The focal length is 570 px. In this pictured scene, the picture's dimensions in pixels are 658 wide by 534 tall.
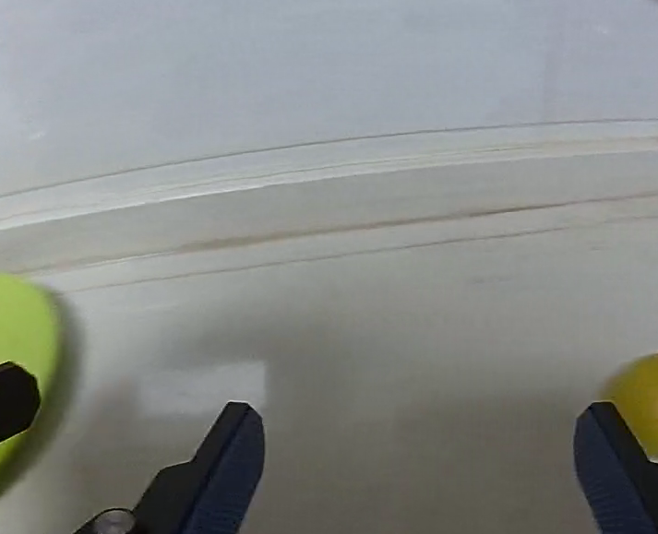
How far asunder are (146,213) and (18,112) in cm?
12.2

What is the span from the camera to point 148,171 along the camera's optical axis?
389 millimetres

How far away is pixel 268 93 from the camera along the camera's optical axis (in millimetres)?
364

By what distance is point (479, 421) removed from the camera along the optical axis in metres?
0.269

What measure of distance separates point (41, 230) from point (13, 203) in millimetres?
35

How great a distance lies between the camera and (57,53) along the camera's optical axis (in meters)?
0.331

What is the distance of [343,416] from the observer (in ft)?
0.925

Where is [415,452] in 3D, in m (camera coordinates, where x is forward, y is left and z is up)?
(0.260, -0.039, -0.088)

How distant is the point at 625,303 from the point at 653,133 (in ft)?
0.548

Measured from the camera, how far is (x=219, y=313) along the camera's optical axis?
13.99 inches

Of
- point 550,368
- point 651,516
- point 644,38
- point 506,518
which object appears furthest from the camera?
point 644,38

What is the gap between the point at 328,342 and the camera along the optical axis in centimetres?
32.5

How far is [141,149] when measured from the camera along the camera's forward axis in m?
0.380

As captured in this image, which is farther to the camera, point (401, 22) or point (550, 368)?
point (401, 22)

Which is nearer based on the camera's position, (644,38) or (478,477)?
(478,477)

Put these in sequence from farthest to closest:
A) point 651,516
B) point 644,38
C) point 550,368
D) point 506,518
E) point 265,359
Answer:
point 644,38 > point 265,359 > point 550,368 > point 506,518 > point 651,516

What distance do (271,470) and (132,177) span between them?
0.235 metres

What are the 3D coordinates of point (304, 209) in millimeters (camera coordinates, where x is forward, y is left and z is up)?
(400, 18, 40)

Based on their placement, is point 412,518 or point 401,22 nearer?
point 412,518

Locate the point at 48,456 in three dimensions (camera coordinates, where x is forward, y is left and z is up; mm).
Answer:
(275, 157, -102)

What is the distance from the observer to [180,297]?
1.216ft

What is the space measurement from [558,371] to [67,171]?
1.160 feet

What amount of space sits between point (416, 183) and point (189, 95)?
0.168 m
